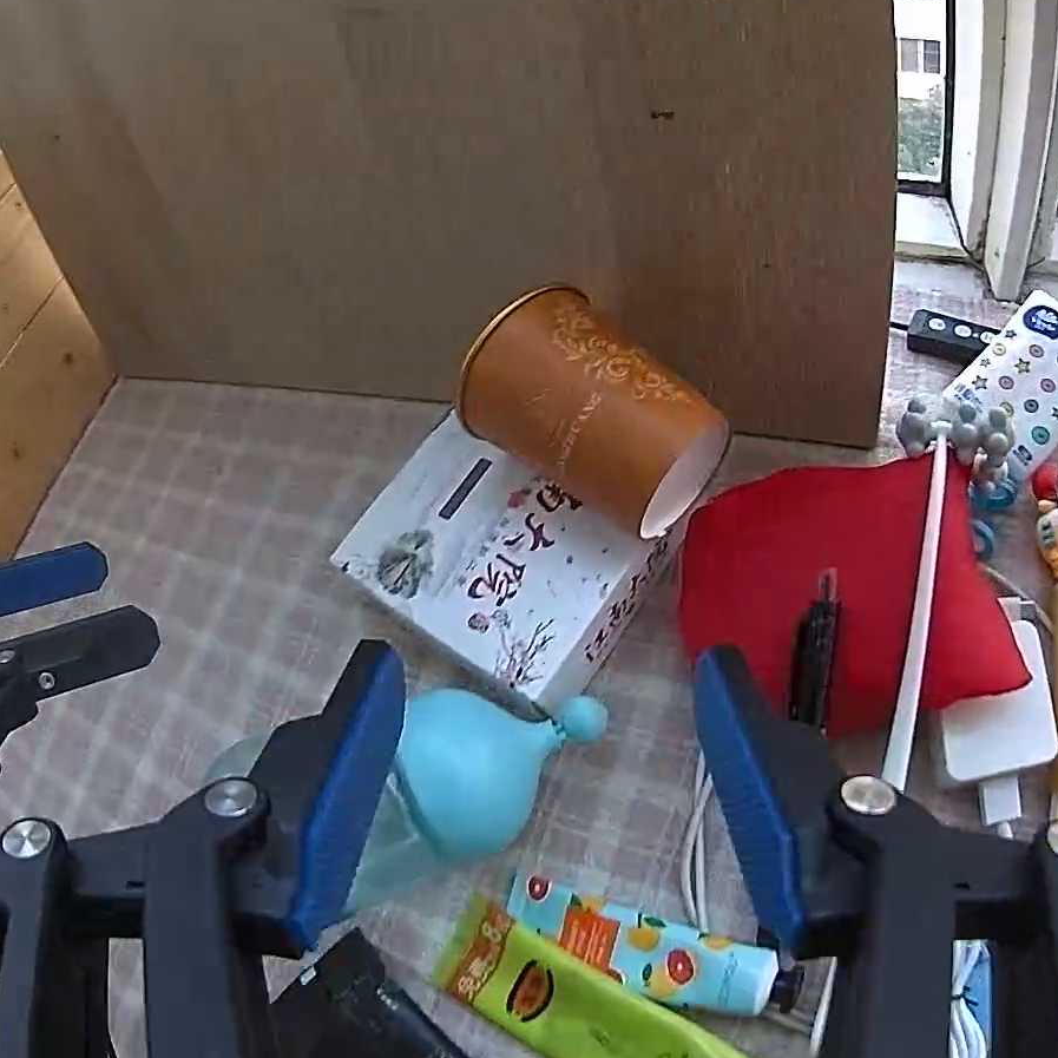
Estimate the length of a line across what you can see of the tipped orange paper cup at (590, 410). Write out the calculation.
Actual size: about 5.6 cm
Endpoints: (547, 478), (634, 344)
Size in pixels = sqrt((634 - 547)^2 + (478 - 344)^2) = 160 px
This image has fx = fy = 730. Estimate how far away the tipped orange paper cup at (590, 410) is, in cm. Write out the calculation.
Distance from the camera = focal length * actual size / size in pixels = 730 * 5.6 / 160 = 25.5 cm
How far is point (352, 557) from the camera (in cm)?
30.6
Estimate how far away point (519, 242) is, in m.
0.296
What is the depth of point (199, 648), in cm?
34.6
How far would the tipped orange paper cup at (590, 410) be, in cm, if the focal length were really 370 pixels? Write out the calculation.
Distance from the camera = focal length * actual size / size in pixels = 370 * 5.6 / 160 = 12.9 cm
